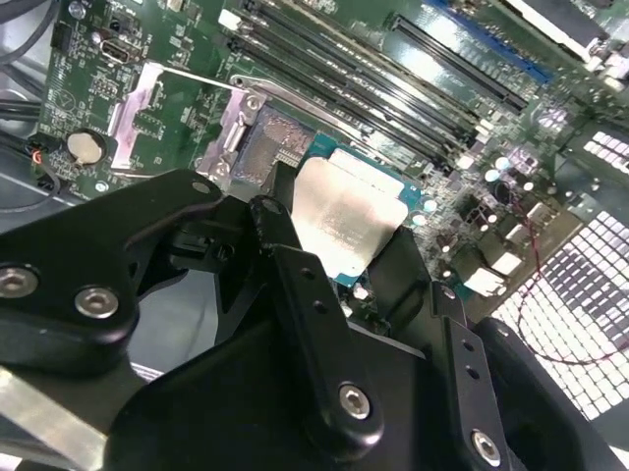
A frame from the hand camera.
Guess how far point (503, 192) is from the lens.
About 25.0 cm from the camera.

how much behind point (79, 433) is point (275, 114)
Around 17.2 cm, I think.

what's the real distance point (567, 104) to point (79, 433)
About 26.9 cm apart.

